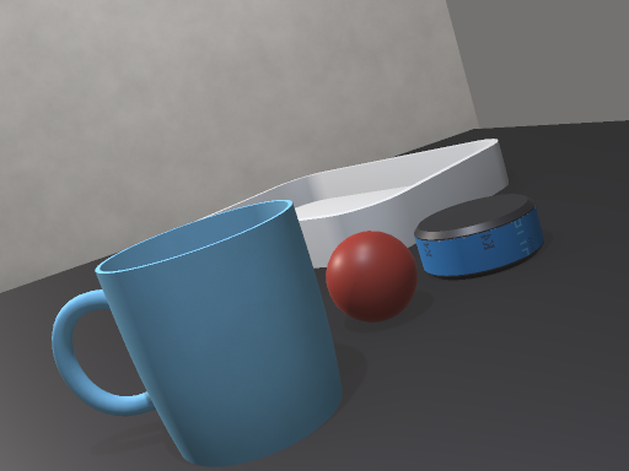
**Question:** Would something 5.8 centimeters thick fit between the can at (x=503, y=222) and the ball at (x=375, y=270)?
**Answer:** No.

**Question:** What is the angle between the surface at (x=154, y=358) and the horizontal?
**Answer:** 88°.

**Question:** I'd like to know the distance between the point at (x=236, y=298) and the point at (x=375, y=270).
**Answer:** 12.6 centimeters.

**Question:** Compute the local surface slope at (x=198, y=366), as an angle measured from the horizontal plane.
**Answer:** 87°.

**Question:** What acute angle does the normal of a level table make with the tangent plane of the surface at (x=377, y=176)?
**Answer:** 0°.

